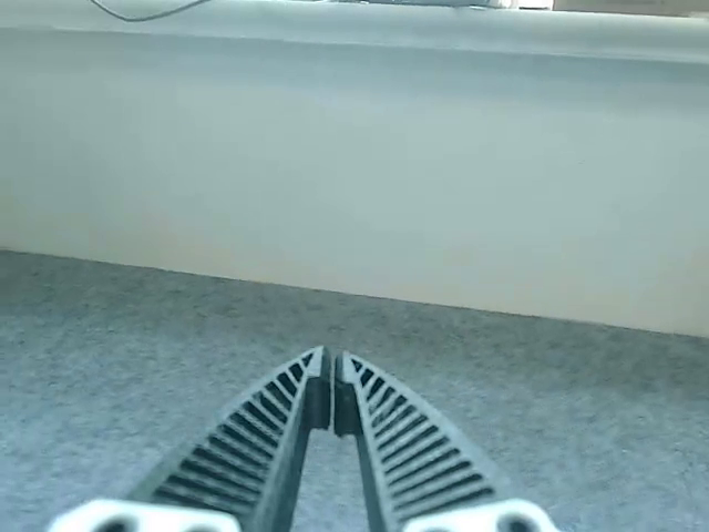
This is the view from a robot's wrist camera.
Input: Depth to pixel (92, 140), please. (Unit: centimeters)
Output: 50.8 centimeters
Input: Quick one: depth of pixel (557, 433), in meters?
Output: 0.355 meters
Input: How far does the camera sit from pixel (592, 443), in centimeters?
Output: 34.8 centimeters
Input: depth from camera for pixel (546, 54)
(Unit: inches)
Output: 15.3 inches
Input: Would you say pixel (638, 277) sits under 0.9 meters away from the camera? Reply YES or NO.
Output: YES
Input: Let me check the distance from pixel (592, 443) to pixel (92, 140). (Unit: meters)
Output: 0.526 meters
